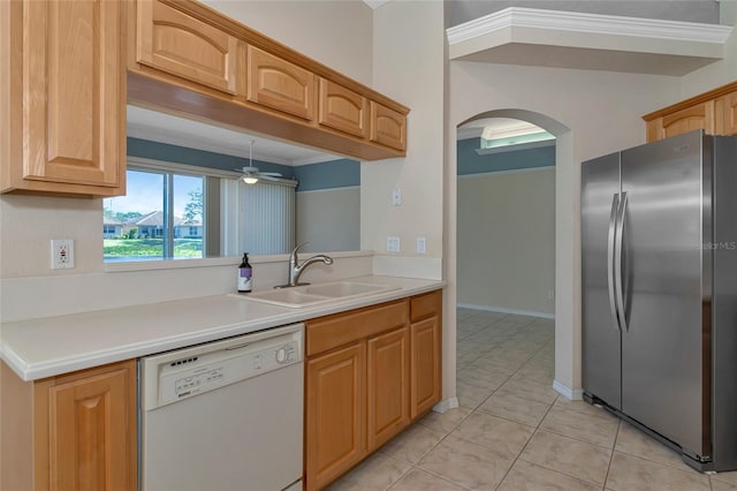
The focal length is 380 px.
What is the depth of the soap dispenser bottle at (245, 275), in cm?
202.0
